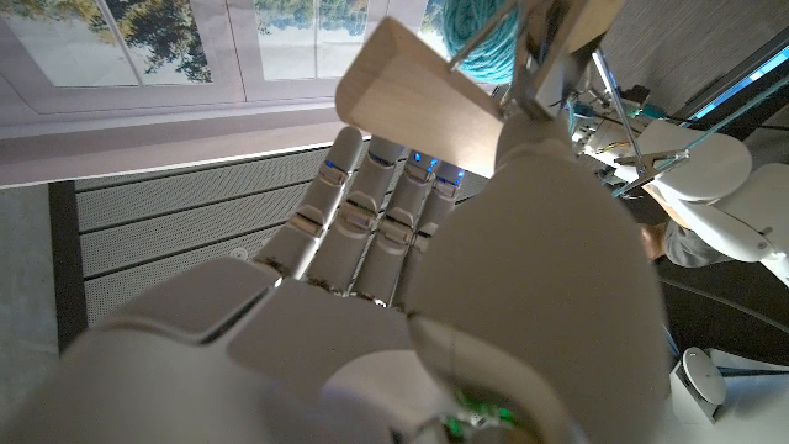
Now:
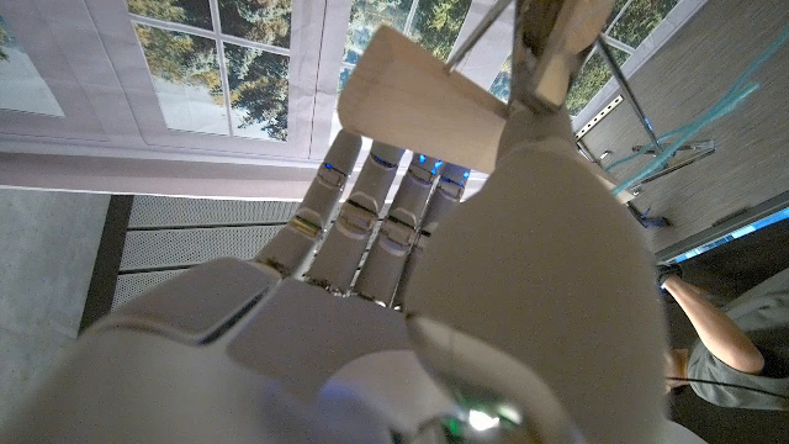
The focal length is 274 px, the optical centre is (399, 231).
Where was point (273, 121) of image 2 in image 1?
[187, 57]
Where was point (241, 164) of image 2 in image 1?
[168, 122]
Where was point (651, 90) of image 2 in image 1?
out of view
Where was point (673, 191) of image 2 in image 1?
[646, 76]
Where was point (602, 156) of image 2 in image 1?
hidden
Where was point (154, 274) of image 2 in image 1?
[124, 273]
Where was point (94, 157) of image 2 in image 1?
out of view
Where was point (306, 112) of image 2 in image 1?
[224, 39]
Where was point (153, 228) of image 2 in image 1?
[108, 227]
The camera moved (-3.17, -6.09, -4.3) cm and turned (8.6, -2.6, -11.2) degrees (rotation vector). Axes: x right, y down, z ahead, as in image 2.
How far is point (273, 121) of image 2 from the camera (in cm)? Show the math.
Match in image 1: (187, 57)
Lens distortion: small, but non-square pixels can throw off triangulation
Depth ≈ 63.2 cm
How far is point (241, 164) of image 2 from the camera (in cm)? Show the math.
Match in image 1: (168, 122)
Lens distortion: small, but non-square pixels can throw off triangulation
Depth ≈ 71.0 cm
